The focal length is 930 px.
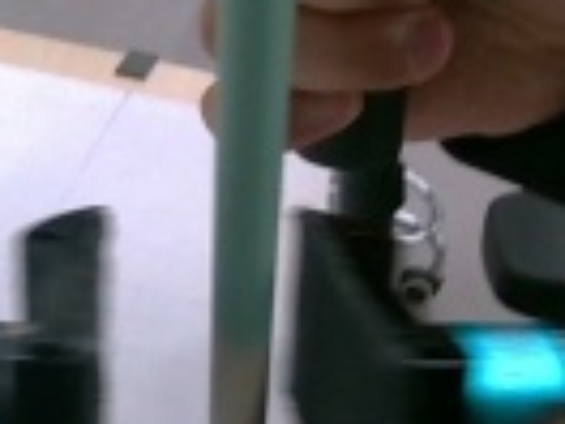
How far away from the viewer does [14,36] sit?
2.001 ft

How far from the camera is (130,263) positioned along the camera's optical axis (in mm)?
392

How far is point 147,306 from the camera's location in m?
0.37

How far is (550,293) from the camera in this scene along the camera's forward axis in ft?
1.26

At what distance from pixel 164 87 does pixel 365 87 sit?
37.4 centimetres

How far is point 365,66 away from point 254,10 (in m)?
0.14

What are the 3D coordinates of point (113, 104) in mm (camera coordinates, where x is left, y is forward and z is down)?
(97, 523, -61)

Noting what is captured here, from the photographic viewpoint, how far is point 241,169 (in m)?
0.09

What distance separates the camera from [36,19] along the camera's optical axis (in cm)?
236.2

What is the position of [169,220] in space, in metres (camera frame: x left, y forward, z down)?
(0.054, 0.429, 0.004)

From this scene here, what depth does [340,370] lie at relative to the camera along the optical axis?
92 mm

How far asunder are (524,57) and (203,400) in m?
0.16

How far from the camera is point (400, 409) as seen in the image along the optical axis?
3.18 inches

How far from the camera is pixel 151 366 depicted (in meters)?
0.34

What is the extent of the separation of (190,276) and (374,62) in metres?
0.20

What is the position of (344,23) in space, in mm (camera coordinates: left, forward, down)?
(-12, 212, -41)

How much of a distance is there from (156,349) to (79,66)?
1.000 feet
